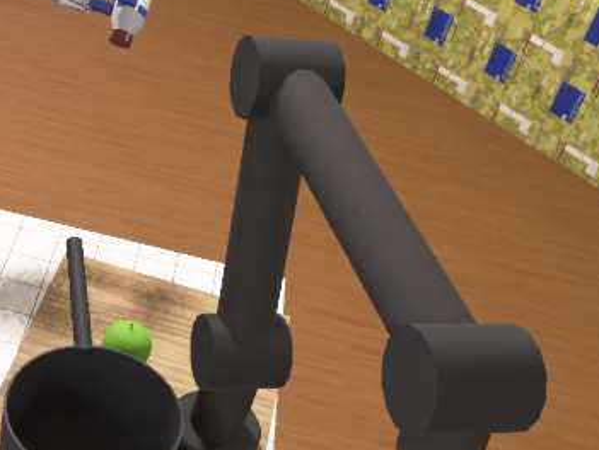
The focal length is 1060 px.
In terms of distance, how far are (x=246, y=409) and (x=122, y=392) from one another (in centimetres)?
15.1

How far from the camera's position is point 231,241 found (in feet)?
3.812

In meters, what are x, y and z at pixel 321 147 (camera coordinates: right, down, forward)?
(0.020, -0.073, 1.002)

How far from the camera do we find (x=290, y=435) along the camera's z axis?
8.746 feet

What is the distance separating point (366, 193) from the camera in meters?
0.956

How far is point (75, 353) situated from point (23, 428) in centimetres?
11.7

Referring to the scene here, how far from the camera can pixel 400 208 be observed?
3.125ft

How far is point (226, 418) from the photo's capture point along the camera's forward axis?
1.244 m

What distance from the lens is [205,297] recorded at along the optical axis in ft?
5.005

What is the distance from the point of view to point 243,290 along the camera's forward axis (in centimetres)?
116.3

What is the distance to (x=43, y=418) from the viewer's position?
49.58 inches

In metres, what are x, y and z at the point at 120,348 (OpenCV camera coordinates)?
(-0.226, 0.157, 1.328)

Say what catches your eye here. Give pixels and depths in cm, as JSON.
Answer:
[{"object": "pot", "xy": [86, 435], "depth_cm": 125.8}, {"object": "bottle", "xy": [127, 14], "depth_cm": 137.3}]
